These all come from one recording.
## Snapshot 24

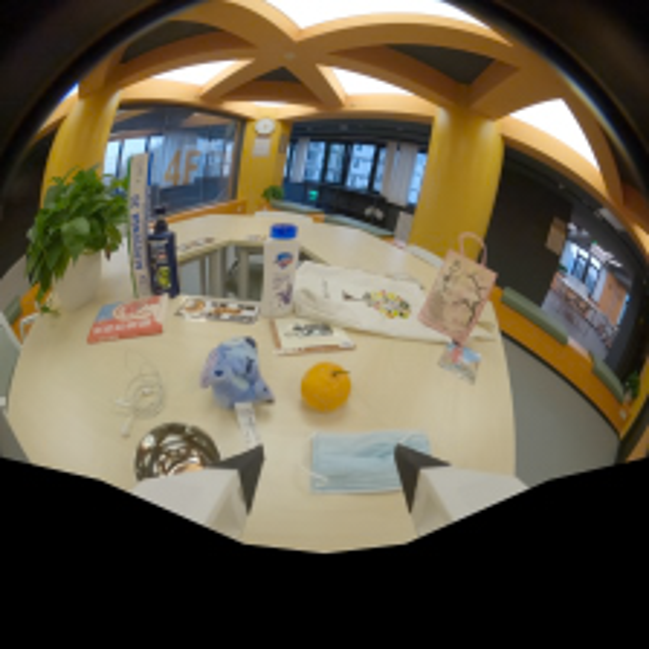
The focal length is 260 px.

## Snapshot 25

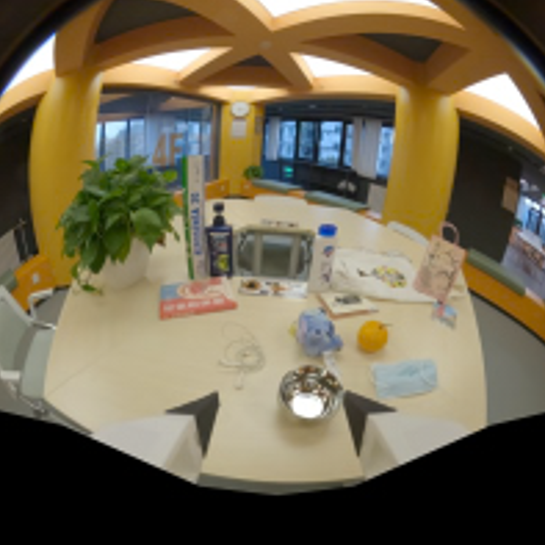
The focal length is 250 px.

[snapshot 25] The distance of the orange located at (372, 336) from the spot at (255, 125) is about 4.911 metres.
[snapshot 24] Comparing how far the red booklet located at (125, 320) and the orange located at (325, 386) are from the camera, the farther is the red booklet.
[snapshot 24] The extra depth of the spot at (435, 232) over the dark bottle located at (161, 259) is 1.774 metres.
